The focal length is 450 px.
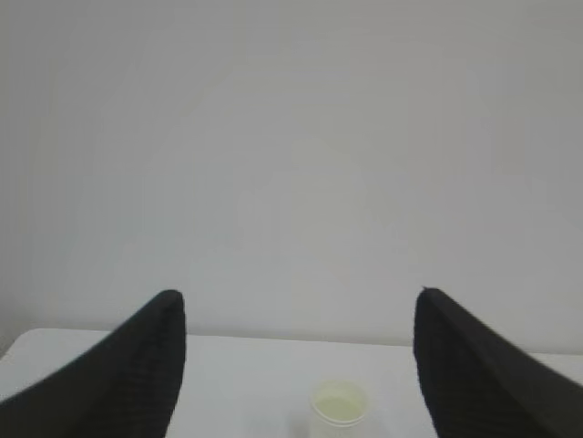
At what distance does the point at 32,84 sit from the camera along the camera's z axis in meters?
0.581

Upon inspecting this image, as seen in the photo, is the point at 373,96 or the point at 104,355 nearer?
the point at 104,355

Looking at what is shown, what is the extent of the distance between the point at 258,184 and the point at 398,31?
0.898 ft

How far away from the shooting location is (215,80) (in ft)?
1.903

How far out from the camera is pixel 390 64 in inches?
22.65

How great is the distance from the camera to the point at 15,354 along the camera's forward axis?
647 mm

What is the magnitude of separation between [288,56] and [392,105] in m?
0.151

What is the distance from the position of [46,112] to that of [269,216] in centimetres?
32.9

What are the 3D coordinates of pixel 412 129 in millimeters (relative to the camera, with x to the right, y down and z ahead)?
(166, -103, 620)

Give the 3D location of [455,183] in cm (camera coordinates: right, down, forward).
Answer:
(23.5, -2.9, 64.7)

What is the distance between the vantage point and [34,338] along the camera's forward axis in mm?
685

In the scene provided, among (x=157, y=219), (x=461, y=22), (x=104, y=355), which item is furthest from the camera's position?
(x=157, y=219)

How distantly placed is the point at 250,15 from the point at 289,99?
0.362ft

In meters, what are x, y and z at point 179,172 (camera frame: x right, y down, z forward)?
(-0.158, -0.045, 0.634)

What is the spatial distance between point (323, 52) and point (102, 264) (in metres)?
0.465

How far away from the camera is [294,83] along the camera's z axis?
0.583 m

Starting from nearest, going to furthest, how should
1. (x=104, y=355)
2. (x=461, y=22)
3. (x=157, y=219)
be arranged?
(x=104, y=355), (x=461, y=22), (x=157, y=219)

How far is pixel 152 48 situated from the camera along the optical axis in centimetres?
56.4

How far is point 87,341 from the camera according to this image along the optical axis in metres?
0.694

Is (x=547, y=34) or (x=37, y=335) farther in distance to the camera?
(x=37, y=335)

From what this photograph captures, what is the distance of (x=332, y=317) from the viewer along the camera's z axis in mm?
738

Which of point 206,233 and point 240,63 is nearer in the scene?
point 240,63

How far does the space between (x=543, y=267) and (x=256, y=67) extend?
1.743 feet
